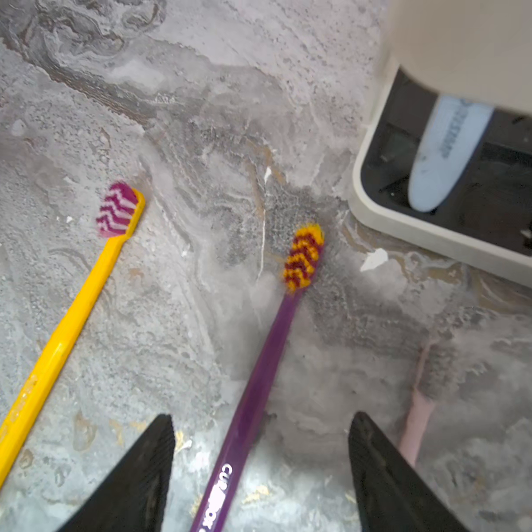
1. Gripper needs to go left or right to reach the yellow toothbrush @ (53, 354)?
Looks like left.
2. Gripper needs to go left or right to reach the pale blue toothbrush @ (446, 152)?
Looks like right.
3. In the wrist cam view, is the pale blue toothbrush @ (446, 152) up or down from where the gripper points, and by how much? A rough figure will do.
Approximately 7 cm up.
4. Quick one: depth of the pale blue toothbrush @ (446, 152)? A rough figure will do.
I'd say 10 cm.
5. fingertips to the purple toothbrush @ (263, 364), forward component along the gripper's pointing direction only? A rough figure will do.
3 cm ahead.
6. Would a 7 cm advance of the TCP along its approach vector fall short of the yellow toothbrush @ (53, 354)? (Y/N)
N
